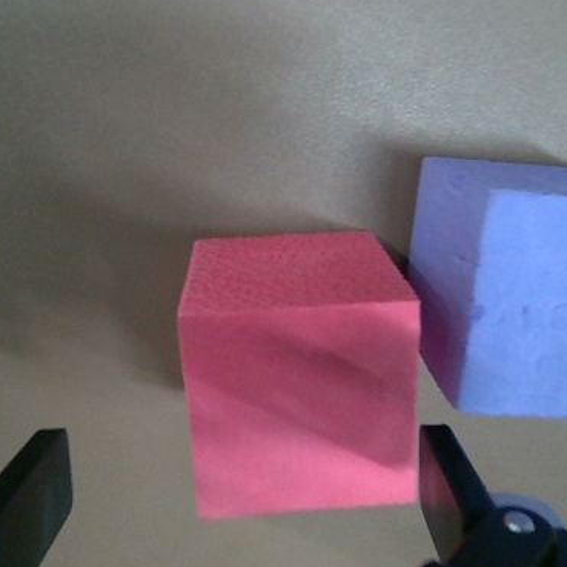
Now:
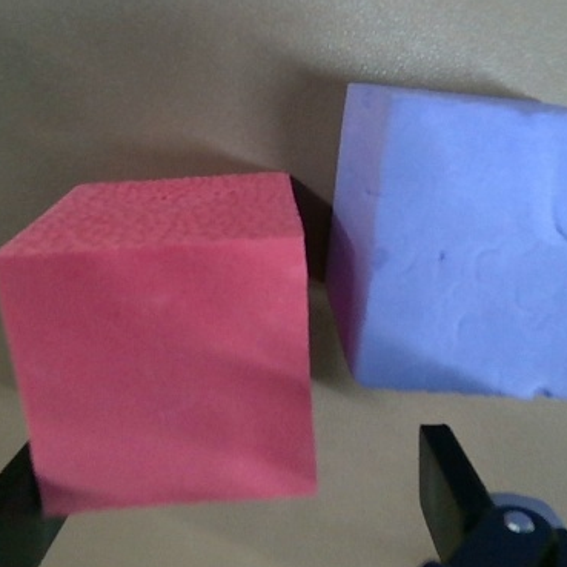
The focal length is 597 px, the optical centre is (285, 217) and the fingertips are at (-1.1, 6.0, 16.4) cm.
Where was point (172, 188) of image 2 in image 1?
[281, 246]
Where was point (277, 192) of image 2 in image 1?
[374, 254]
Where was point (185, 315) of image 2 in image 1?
[325, 360]
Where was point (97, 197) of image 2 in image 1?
[223, 255]
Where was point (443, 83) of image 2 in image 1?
[502, 155]
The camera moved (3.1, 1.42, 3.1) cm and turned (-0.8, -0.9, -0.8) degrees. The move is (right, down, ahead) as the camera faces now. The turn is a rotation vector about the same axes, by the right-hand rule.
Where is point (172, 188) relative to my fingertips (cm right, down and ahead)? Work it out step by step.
Same point in image 1: (281, 246)
Lens distortion: small
Without the rotation = (281, 246) rotated by (0.8, 0.9, 0.8) degrees = (290, 238)
Parallax in x = 290 - 172 = 118 px
Pixels from centre = 290 - 285 = 5 px
Depth = (focal length × move right - pixels from centre × move ahead) / parallax = (597 × 3.1 - 5 × 3.1) / 118 = (1850.7 - 15.5) / 118 = 1835.2 / 118 = 15.6 cm
Right of the camera = (x - centre x) × depth / focal length = (172 - 285) × 15.6 / 597 = -3.0 cm
Down from the camera = (y - centre y) × depth / focal length = (188 - 217) × 15.6 / 597 = -0.8 cm
Offset = (right, down, depth) - fingertips = (-3.0, -0.8, 15.6) - (-1.1, 6.0, 16.4) = (-1.9, -6.8, -0.8) cm
Would the fingertips close on that exact spot? no
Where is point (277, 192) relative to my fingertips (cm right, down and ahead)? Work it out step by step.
Same point in image 1: (374, 254)
Lens distortion: small
Without the rotation = (374, 254) rotated by (0.8, 0.9, 0.8) degrees = (383, 247)
Parallax in x = 383 - 277 = 106 px
Pixels from centre = 383 - 285 = 98 px
Depth = (focal length × move right - pixels from centre × move ahead) / parallax = (597 × 3.1 - 98 × 3.1) / 106 = (1850.7 - 303.8) / 106 = 1546.9 / 106 = 14.6 cm
Right of the camera = (x - centre x) × depth / focal length = (277 - 285) × 14.6 / 597 = -0.2 cm
Down from the camera = (y - centre y) × depth / focal length = (192 - 217) × 14.6 / 597 = -0.6 cm
Offset = (right, down, depth) - fingertips = (-0.2, -0.6, 14.6) - (-1.1, 6.0, 16.4) = (0.9, -6.6, -1.8) cm
Would the fingertips close on that exact spot? no
